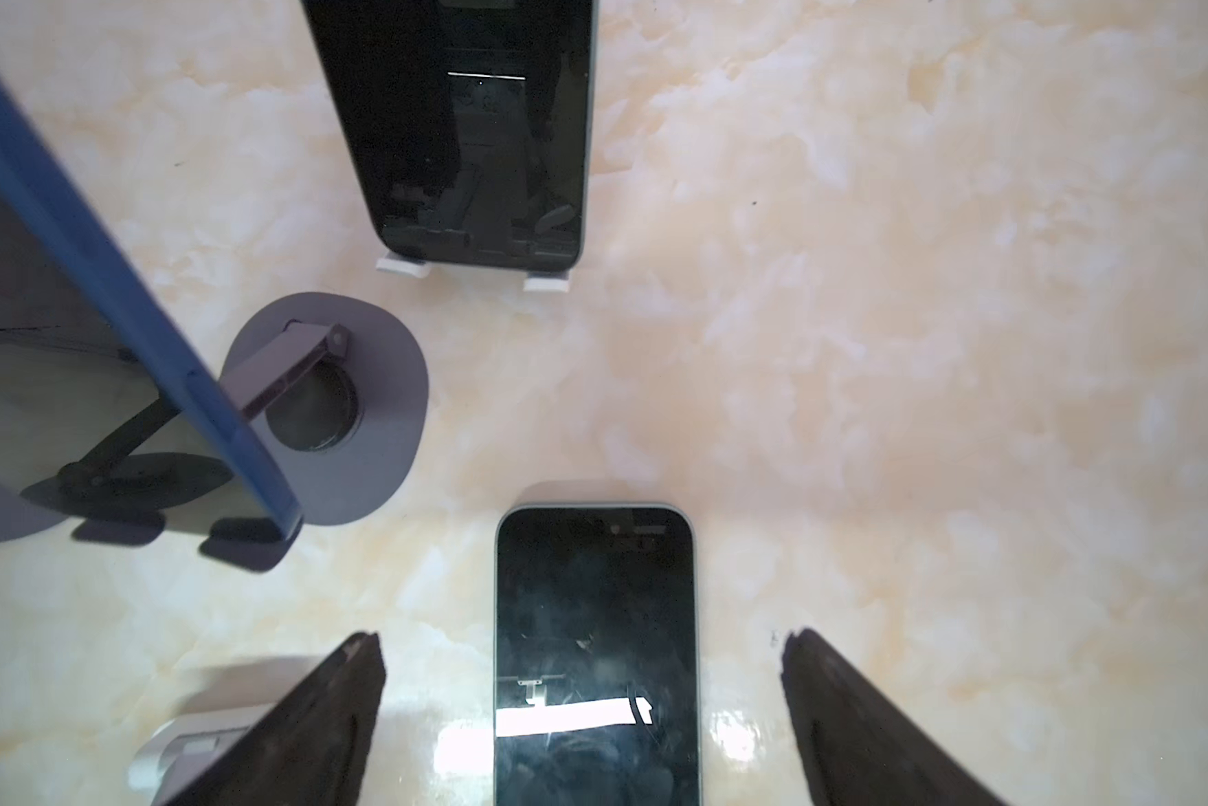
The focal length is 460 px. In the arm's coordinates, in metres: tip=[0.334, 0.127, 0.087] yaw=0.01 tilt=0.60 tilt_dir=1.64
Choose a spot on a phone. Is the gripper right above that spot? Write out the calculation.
Phone: at (594, 567)
Where the gripper would land: (581, 575)
Error right in the picture ≈ 0.004 m
Error up in the picture ≈ 0.002 m
Picture right, in the arm's axes = (cos(yaw), sin(yaw)) = (cos(0.01), sin(0.01)) = (1.000, 0.010)
Picture up, in the arm's axes = (-sin(yaw), cos(yaw)) = (-0.010, 1.000)
Move = error right × picture right + error up × picture up = 0.004 × (1.000, 0.010) + 0.002 × (-0.010, 1.000) = (0.004, 0.002) m
New position = tip + move = (0.334, 0.127) + (0.004, 0.002) = (0.338, 0.129) m
Distance to move = √(0.004² + 0.002²) = 0.004 m
Lined up (within 0.02 m)? 0.004 < 0.02, so yes
